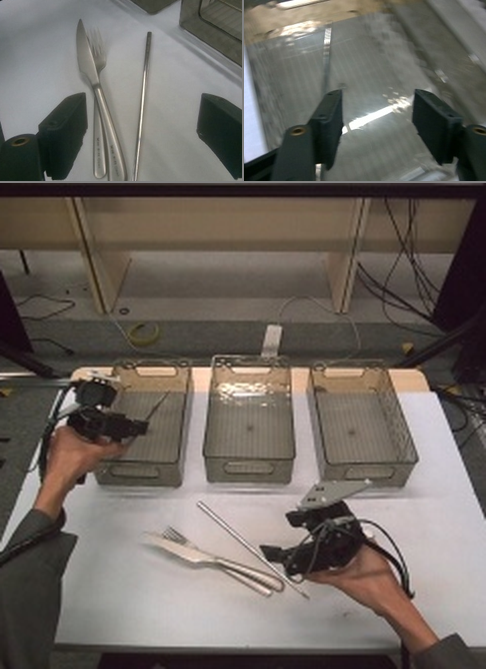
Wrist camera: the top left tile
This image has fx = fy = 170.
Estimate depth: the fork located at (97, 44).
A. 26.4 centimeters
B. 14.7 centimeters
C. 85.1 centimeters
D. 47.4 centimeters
A. 26.4 centimeters

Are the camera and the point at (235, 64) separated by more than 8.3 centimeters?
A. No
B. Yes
B. Yes

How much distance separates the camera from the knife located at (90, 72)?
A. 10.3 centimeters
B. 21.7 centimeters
B. 21.7 centimeters

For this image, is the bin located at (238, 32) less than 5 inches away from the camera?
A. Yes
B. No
B. No

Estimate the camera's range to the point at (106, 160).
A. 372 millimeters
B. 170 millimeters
B. 170 millimeters

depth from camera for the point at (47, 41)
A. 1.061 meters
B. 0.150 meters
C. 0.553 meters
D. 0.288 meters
D. 0.288 meters

